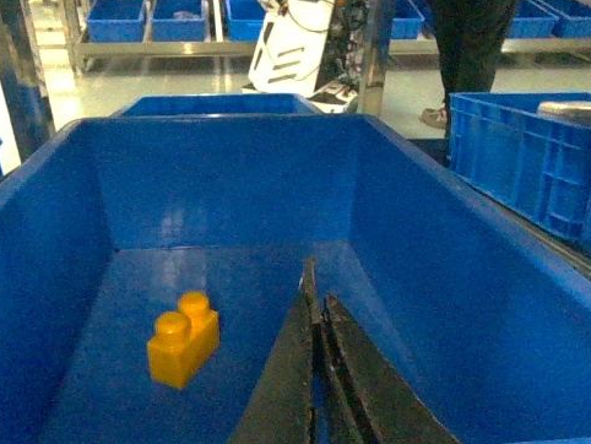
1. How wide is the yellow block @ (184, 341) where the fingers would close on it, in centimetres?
Approximately 7.4 centimetres
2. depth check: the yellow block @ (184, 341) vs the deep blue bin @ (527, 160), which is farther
The deep blue bin
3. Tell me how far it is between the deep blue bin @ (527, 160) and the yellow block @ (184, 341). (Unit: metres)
Approximately 0.624 metres
